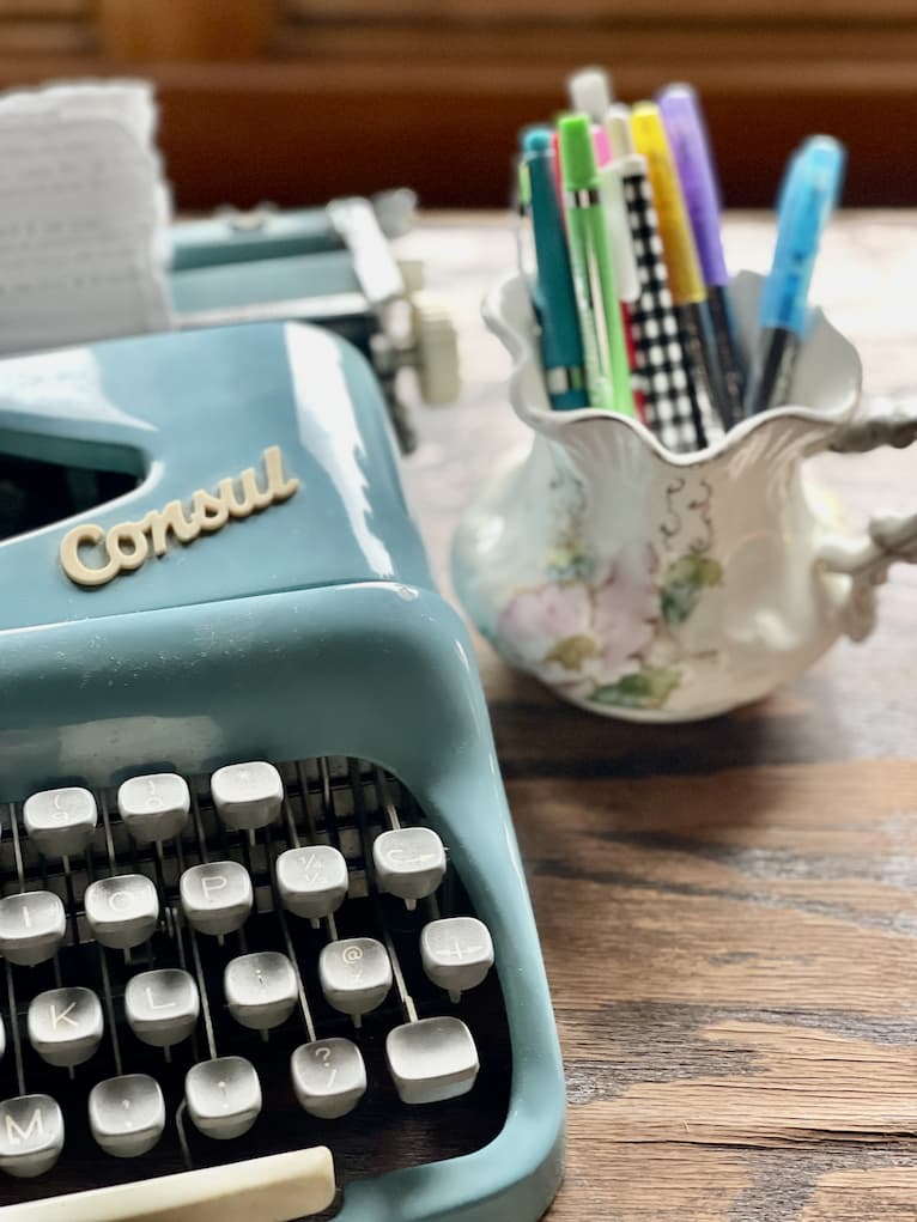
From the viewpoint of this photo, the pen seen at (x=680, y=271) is five hundred eighty-one millimetres away.
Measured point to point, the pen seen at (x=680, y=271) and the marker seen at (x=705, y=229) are fourteen millimetres apart.
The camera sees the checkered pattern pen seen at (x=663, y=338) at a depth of five hundred eighty millimetres.
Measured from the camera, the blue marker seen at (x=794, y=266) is five hundred sixty-four millimetres away.
